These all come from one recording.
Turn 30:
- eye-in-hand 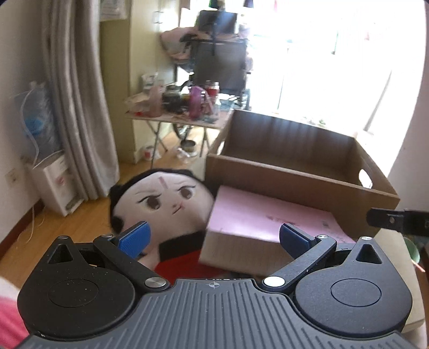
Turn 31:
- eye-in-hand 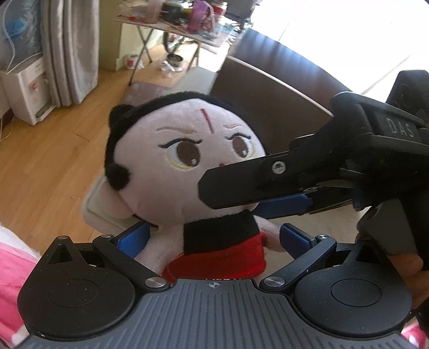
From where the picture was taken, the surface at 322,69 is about 394 mm away.
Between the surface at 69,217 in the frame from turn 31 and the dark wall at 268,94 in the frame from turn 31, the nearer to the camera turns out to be the dark wall at 268,94 in the frame from turn 31.
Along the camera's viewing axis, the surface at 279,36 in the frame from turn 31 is 1780 mm out.
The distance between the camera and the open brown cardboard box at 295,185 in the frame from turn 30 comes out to 275 mm.
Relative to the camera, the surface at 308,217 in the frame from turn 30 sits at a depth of 259 mm.
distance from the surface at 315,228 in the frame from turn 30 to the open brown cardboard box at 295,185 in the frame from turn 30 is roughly 70 mm
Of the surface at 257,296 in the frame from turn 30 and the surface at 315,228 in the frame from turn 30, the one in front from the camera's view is the surface at 257,296 in the frame from turn 30.
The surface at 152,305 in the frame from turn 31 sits 48 mm from the camera.
